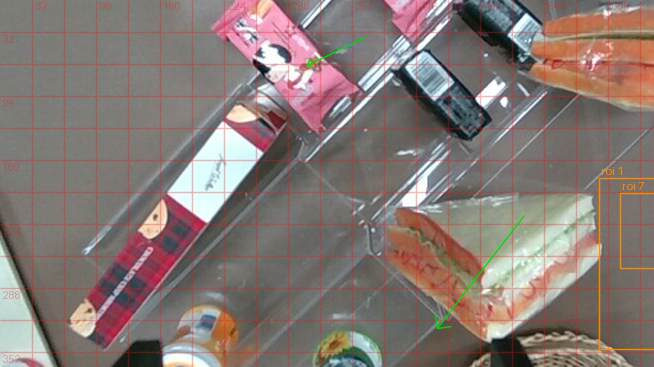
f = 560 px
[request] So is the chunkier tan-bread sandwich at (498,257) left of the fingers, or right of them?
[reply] Right
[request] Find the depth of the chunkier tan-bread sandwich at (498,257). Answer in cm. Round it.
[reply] 30 cm
